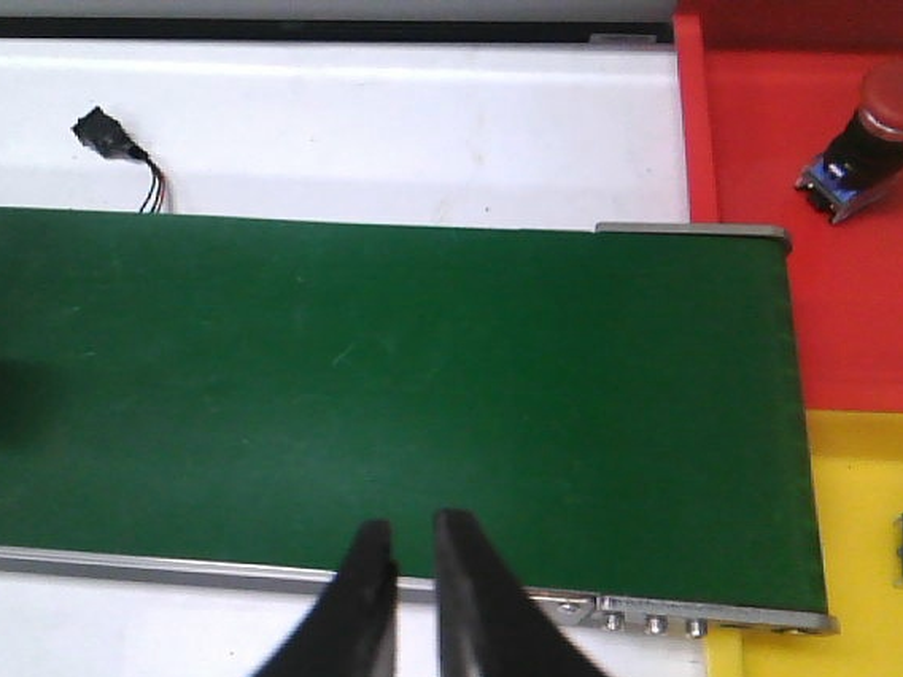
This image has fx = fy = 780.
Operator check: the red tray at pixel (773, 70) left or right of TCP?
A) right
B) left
A
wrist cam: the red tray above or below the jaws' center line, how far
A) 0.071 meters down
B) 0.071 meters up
B
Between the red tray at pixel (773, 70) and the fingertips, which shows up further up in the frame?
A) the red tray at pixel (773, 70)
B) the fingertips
A
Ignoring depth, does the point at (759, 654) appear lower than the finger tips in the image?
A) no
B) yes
B
